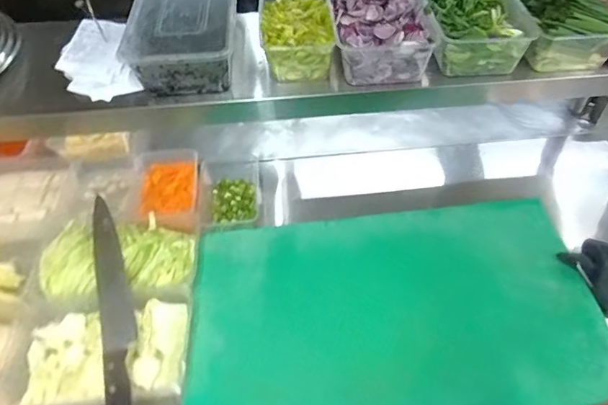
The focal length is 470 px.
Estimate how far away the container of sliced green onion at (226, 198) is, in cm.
94.1
